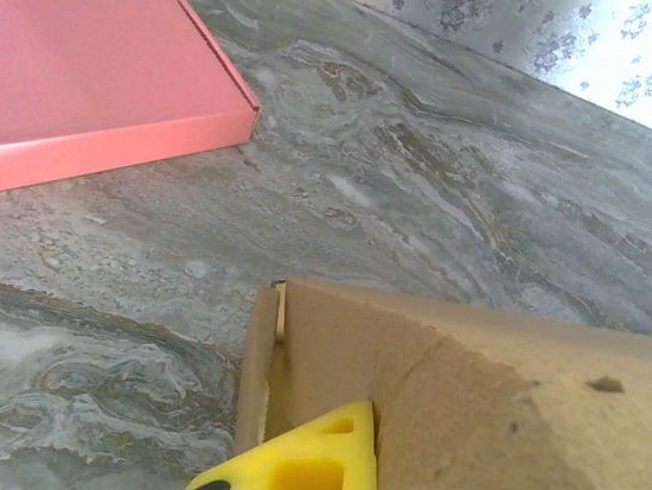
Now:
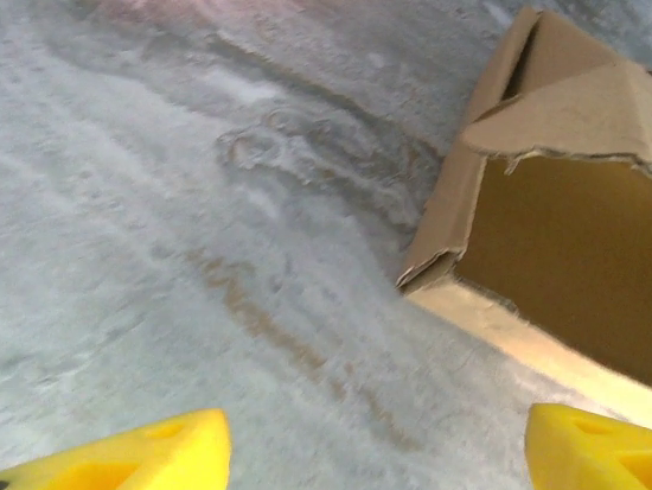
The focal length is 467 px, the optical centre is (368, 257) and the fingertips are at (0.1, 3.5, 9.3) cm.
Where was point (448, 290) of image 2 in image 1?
out of view
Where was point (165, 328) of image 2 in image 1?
out of view
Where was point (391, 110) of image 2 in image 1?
[214, 330]
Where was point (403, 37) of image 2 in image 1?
[232, 233]
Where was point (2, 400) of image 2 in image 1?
out of view
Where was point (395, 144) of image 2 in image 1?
[216, 375]
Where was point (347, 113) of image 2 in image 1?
[155, 346]
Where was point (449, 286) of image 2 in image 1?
out of view
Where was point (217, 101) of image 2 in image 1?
out of view
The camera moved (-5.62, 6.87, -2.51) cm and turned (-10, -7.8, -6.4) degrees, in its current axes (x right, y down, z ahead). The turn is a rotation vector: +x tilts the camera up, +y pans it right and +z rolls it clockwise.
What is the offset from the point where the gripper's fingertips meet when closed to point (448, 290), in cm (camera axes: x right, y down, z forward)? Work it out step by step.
Match in image 1: out of view, so can't triangulate
Depth by eye: about 18.3 cm
Right of the camera = (x - centre x) * depth / focal length = (448 - 368) * 18.3 / 467 = 3.1 cm
Down from the camera = (y - centre y) * depth / focal length = (290 - 257) * 18.3 / 467 = 1.3 cm
From the fingertips = (right, down, depth) - fingertips = (3.1, 1.3, 18.3) - (0.1, 3.5, 9.3) = (3.0, -2.2, 9.0) cm
Between the fingers? no
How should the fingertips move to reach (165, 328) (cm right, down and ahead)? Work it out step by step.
Match in image 1: out of view, so can't triangulate
Depth by eye: about 17.8 cm
Right of the camera = (x - centre x) * depth / focal length = (165 - 368) * 17.8 / 467 = -7.7 cm
Down from the camera = (y - centre y) * depth / focal length = (328 - 257) * 17.8 / 467 = 2.7 cm
From the fingertips = (right, down, depth) - fingertips = (-7.7, 2.7, 17.8) - (0.1, 3.5, 9.3) = (-7.8, -0.8, 8.5) cm
Between the fingers? no
